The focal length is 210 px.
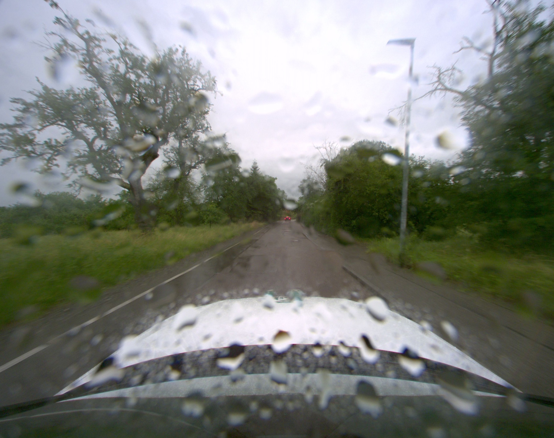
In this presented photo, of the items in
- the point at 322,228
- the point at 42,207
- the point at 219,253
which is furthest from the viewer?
the point at 42,207

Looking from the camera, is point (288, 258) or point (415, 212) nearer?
point (288, 258)

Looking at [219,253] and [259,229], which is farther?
[259,229]

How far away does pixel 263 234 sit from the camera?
18.6 m

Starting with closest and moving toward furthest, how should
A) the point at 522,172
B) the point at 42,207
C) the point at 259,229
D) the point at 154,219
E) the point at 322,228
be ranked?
1. the point at 522,172
2. the point at 154,219
3. the point at 322,228
4. the point at 259,229
5. the point at 42,207

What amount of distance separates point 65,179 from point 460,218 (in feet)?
46.9

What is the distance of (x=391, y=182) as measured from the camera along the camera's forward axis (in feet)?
38.1

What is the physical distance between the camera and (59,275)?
4.55 m

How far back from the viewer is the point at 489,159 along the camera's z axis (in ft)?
18.4

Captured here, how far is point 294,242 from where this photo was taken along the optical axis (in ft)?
40.5

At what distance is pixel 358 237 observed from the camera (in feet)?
43.7

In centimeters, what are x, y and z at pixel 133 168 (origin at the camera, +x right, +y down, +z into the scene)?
(-797, -261, 1118)

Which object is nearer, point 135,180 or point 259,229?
point 135,180

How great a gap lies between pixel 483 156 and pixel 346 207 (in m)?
7.80

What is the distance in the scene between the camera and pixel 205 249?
35.5 feet

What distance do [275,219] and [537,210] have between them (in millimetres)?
61779

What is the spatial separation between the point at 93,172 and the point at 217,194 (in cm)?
1437

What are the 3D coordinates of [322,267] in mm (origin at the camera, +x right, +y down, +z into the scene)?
(1259, 1487, 6295)

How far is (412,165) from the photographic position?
12.4m

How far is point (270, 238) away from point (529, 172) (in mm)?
12541

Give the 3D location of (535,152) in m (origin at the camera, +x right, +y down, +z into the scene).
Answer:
(6.31, -1.60, 5.14)

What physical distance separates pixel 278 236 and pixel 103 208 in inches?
1467

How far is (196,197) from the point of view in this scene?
31.5 m
